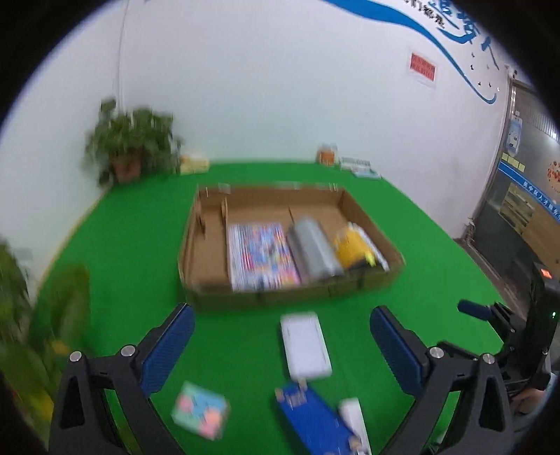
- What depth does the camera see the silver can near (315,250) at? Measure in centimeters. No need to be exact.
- Approximately 40 centimeters
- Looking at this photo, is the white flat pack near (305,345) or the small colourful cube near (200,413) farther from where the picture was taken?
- The white flat pack
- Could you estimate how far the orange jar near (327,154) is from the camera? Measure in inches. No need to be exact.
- Approximately 39 inches
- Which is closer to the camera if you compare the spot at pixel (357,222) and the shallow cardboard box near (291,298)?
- The shallow cardboard box near (291,298)
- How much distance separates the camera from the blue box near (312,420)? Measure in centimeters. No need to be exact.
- Approximately 20 centimeters
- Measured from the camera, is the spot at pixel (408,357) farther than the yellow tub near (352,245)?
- No
